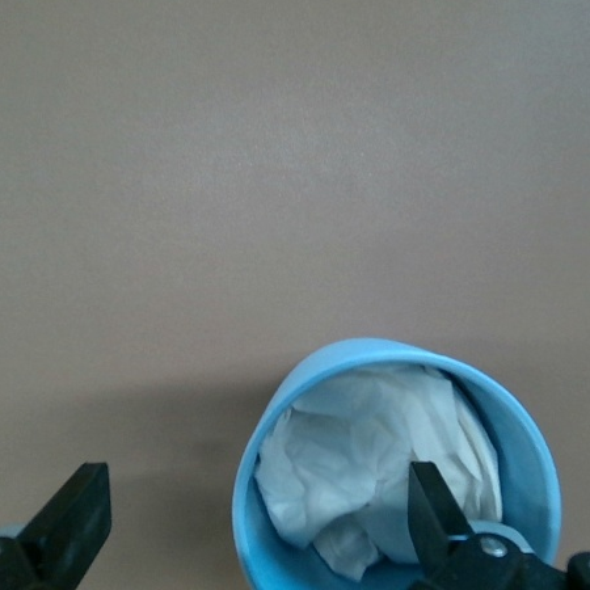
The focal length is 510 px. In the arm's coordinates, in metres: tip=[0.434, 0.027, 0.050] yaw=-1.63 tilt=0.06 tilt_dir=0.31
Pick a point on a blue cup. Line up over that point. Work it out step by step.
Blue cup: pixel (275, 564)
Going straight down, the gripper lands at: (260, 473)
Gap right in the image ≈ 0.006 m
Gap up in the image ≈ -0.013 m
Image right, in the arm's axes = (cos(yaw), sin(yaw)) = (cos(-1.63), sin(-1.63)) = (-0.059, -0.998)
Image up, in the arm's axes = (-sin(yaw), cos(yaw)) = (0.998, -0.059)
Move = gap right × image right + gap up × image up = 0.006 × (-0.059, -0.998) + (-0.013) × (0.998, -0.059) = (-0.013, -0.005) m
Goal = tip + move = (0.434, 0.027) + (-0.013, -0.005) = (0.421, 0.022) m
Length of the move = √((-0.013)² + (-0.005)²) = 0.014 m
Lined up to begin with (within 0.02 m)? 0.014 < 0.02, so yes
